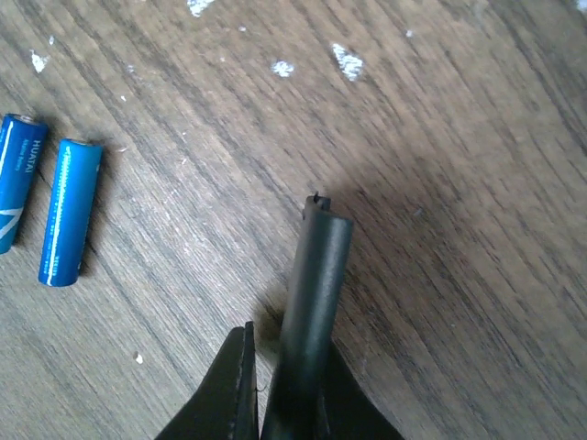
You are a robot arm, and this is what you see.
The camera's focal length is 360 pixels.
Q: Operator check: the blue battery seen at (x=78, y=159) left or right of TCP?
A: Left
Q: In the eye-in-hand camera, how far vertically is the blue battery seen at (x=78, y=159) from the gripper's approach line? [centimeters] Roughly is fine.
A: Up 5 centimeters
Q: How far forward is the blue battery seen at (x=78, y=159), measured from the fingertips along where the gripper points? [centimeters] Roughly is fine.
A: 2 centimeters
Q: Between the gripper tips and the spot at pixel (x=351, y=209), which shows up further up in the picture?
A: The spot at pixel (x=351, y=209)
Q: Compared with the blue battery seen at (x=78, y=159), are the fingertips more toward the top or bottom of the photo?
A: Bottom
